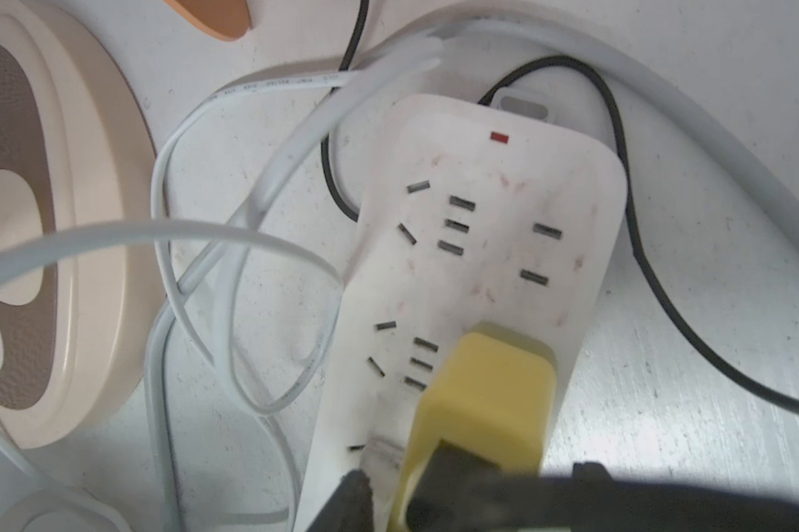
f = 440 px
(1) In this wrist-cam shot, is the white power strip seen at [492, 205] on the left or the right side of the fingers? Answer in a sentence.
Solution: The white power strip seen at [492, 205] lies to the gripper's right.
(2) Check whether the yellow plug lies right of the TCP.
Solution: Yes.
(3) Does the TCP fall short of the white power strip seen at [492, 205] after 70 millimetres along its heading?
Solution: No.
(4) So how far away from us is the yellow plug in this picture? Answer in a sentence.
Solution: The yellow plug sits 92 millimetres from the camera.
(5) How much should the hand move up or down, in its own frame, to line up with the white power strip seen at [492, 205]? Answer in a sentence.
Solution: For the arm to point straight at the white power strip seen at [492, 205], its up/down shift in the gripper's frame is 34 millimetres up.
